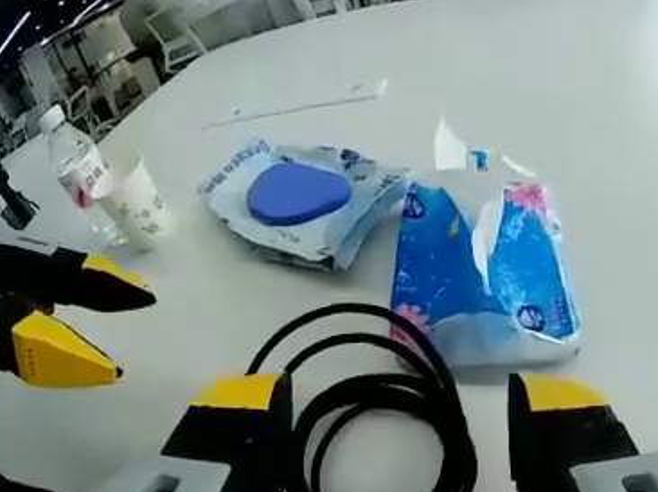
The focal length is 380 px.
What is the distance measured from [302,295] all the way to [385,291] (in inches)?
2.50

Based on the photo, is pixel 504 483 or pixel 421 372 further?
pixel 421 372

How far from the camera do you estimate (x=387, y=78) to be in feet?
1.649

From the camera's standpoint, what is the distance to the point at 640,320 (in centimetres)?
17.2

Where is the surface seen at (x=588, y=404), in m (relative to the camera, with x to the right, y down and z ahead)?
(0.064, 0.043, 0.075)

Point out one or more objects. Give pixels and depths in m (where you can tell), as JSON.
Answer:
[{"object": "coiled black cable", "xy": [369, 435]}, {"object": "blue tissue pack", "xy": [477, 275]}, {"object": "flat wet-wipe pack", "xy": [297, 196], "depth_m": 0.342}, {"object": "paper cup", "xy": [139, 202], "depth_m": 0.356}, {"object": "water bottle", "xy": [74, 157]}]

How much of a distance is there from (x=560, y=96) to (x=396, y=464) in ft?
1.322

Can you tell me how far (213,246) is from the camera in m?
0.364

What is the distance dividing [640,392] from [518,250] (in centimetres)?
11.8

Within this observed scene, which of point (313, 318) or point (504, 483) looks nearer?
point (504, 483)

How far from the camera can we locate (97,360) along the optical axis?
0.457ft

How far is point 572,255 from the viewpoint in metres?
0.222

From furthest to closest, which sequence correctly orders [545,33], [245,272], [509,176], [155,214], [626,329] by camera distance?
[545,33], [155,214], [245,272], [509,176], [626,329]

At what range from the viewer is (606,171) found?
10.04 inches

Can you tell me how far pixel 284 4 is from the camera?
1006 mm

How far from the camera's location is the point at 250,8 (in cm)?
102.8

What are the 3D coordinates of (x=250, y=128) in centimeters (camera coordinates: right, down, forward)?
(-11.7, -16.7, 52.8)

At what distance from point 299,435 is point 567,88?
44.3cm
